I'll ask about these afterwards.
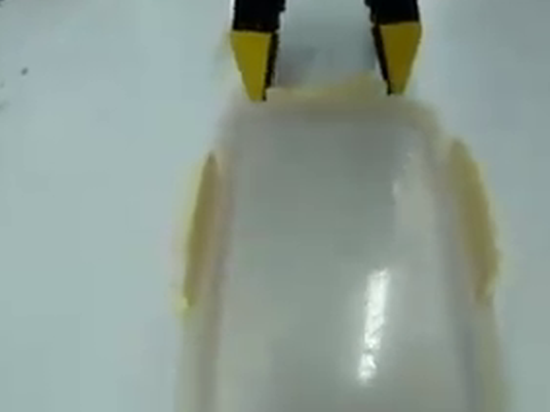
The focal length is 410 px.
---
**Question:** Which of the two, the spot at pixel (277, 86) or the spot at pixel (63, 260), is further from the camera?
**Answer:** spot at pixel (277, 86)

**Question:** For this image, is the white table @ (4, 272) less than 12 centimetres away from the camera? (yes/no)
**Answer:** No.

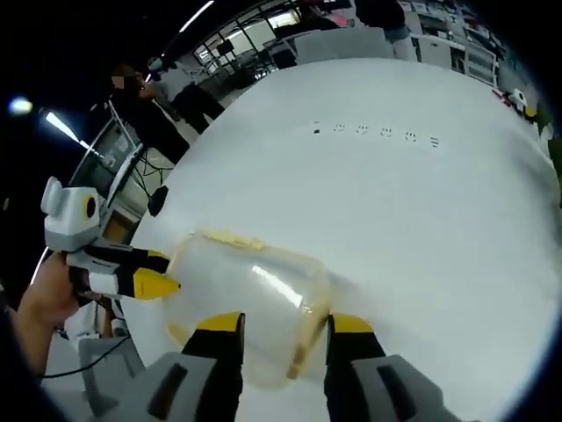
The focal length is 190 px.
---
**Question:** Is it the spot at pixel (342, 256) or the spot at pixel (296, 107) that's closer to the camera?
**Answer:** spot at pixel (342, 256)

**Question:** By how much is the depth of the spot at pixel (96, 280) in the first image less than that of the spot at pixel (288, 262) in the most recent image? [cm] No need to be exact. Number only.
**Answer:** 3

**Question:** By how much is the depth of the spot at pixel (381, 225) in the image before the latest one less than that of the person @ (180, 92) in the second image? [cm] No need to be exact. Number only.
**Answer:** 91

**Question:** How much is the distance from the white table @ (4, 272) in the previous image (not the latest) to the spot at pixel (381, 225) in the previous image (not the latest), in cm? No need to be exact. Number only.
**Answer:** 20

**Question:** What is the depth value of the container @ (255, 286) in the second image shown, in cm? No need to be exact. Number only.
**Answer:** 21

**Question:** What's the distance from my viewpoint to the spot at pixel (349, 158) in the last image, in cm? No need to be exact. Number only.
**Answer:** 24

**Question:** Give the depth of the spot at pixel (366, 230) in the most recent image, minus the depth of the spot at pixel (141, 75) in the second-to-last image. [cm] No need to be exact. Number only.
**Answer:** -9

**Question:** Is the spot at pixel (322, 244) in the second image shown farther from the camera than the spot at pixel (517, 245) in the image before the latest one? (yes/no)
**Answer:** Yes.

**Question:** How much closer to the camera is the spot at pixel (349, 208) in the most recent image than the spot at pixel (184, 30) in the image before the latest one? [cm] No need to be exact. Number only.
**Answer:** 11

